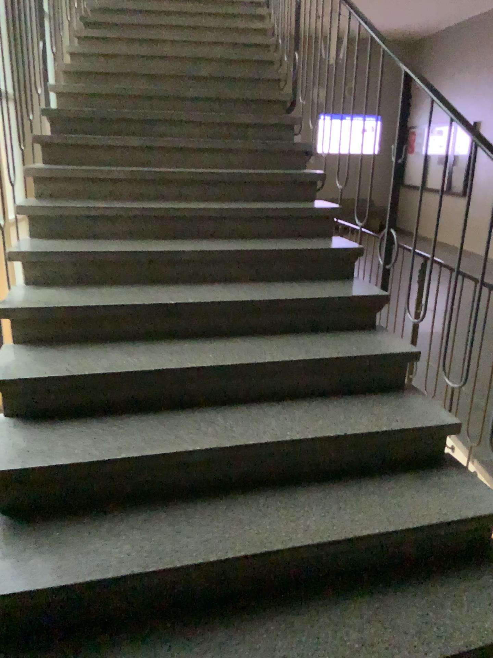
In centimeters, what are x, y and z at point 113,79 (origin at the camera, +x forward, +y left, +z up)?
(374, 91, 167)

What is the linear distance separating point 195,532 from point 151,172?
6.79 ft

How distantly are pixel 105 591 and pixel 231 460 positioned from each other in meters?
0.52

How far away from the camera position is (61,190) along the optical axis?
9.33ft

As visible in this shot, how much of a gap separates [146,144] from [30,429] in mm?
1970

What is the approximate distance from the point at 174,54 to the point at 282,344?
298 cm

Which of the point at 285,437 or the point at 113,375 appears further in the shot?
the point at 113,375

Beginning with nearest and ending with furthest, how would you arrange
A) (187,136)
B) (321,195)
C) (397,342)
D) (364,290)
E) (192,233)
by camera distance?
(397,342) < (364,290) < (192,233) < (321,195) < (187,136)

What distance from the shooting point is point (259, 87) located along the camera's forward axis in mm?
3814

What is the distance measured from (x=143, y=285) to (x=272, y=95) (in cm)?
204

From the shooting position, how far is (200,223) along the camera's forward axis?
2752mm

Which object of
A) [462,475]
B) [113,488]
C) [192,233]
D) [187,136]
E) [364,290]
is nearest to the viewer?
[113,488]

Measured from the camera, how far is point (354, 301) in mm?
2383

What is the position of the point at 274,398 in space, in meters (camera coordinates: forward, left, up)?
(2.08, -0.11, -0.29)

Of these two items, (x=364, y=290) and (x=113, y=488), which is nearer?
(x=113, y=488)

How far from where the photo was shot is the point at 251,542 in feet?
5.01

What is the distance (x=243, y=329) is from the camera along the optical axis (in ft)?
7.58

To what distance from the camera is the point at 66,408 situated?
190 centimetres

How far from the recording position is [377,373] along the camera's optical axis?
2.19 metres

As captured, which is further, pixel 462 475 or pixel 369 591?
pixel 462 475

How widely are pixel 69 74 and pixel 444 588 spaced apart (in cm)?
373

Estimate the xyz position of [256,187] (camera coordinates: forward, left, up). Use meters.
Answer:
(3.03, -0.06, 0.75)

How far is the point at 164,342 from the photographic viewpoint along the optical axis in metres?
2.15
